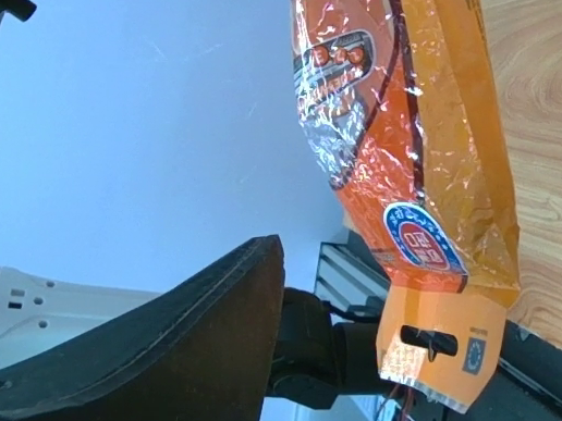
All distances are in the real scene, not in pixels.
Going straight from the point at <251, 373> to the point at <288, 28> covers 79.3cm.
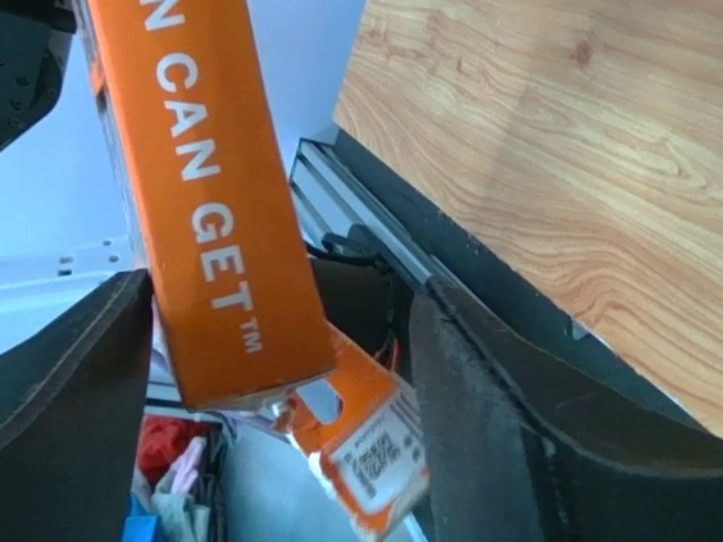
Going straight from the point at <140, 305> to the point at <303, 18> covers 68.4cm.
